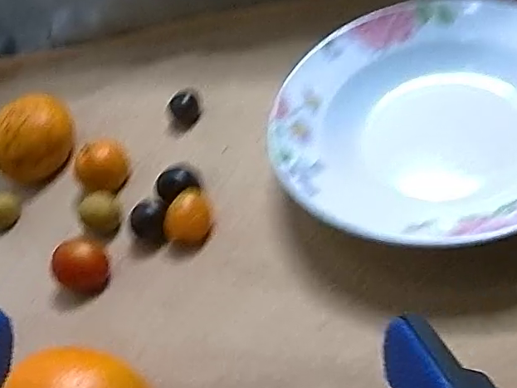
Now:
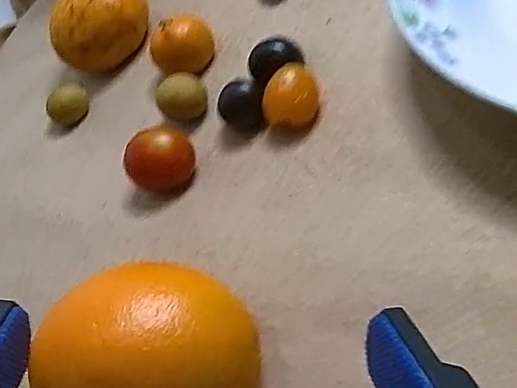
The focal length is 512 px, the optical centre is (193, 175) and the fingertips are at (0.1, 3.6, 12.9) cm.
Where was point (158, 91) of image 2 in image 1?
[80, 207]
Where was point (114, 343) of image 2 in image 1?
out of view
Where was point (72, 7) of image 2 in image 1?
[8, 124]
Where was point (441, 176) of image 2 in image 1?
[305, 282]
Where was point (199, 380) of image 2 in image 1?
out of view
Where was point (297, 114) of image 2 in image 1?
[193, 232]
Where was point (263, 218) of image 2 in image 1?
[163, 315]
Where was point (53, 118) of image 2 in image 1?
out of view
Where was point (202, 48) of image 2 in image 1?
[118, 171]
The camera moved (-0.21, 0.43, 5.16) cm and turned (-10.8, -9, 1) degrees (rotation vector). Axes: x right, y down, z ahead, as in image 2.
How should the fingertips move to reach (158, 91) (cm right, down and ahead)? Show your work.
Match in image 1: (80, 207)
Lens distortion: small
With the camera's turn undone = (80, 207) rotated by (10.8, 9, -1) degrees = (162, 112)
Disparity in y = 112 - 91 = 21 px
Pixels from centre = 112 - 175 = -63 px
Depth = (focal length * move down - pixels from centre * move ahead) / disparity = (512 * 0.43 - (-63) * 5.16) / 21 = (220.16 - (-325.08)) / 21 = 545.24 / 21 = 26.0 cm
Right of the camera = (x - centre x) * depth / focal length = (158 - 193) * 26.0 / 512 = -1.8 cm
Down from the camera = (y - centre y) * depth / focal length = (91 - 175) * 26.0 / 512 = -4.3 cm
From the fingertips = (right, down, depth) - fingertips = (-1.8, -4.3, 26.0) - (0.1, 3.6, 12.9) = (-1.9, -7.9, 13.1) cm
Between the fingers? no
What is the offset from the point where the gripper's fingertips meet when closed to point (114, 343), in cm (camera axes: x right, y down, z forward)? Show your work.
Match in image 1: out of view, so can't triangulate
Depth ~ 13.4 cm
Right of the camera ~ -2.2 cm
Down from the camera ~ 4.6 cm
From the fingertips = (right, down, depth) - fingertips = (-2.2, 4.6, 13.4) - (0.1, 3.6, 12.9) = (-2.3, 1.0, 0.5) cm
Between the fingers? maybe
